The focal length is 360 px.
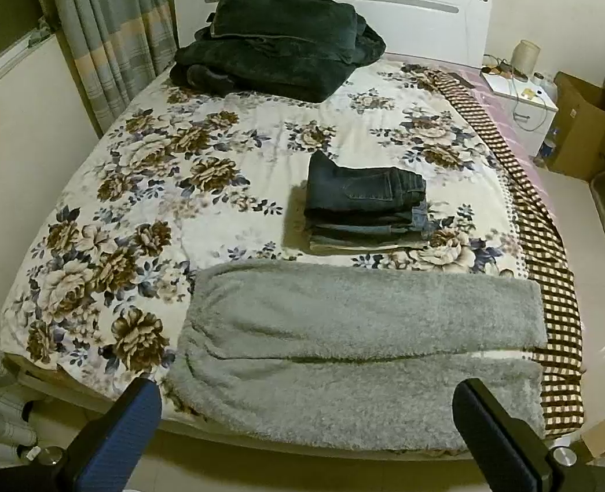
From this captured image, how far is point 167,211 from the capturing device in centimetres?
105.2

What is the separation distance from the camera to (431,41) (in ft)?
5.748

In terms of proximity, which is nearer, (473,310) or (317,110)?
(473,310)

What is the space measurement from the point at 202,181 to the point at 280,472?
3.296 feet

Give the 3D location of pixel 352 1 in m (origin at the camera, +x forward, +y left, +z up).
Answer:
(1.659, -0.278, 1.405)

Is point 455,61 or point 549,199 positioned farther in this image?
point 455,61

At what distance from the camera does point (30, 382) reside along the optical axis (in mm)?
837

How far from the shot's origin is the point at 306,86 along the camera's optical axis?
1.409 metres

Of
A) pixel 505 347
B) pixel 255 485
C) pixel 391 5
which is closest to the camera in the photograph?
pixel 505 347

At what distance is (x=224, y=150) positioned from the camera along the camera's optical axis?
1221 millimetres

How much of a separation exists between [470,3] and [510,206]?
54.70 inches

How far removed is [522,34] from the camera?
1611 millimetres

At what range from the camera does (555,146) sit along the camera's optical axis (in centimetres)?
185.3

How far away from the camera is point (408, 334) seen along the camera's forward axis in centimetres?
81.3

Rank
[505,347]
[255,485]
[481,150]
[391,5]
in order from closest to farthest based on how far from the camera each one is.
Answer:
[505,347]
[255,485]
[481,150]
[391,5]

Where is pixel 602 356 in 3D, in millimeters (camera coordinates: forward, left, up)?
(1208, -1478, -499)

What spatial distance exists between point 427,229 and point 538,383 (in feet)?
1.670

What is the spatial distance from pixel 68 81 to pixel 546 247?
208.9cm

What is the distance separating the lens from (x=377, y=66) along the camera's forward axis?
5.566 ft

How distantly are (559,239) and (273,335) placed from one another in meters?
0.969

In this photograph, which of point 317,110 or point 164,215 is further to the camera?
point 317,110

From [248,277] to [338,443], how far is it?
46.9cm

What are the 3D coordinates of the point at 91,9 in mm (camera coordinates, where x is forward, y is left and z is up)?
(1142, 957, 1115)
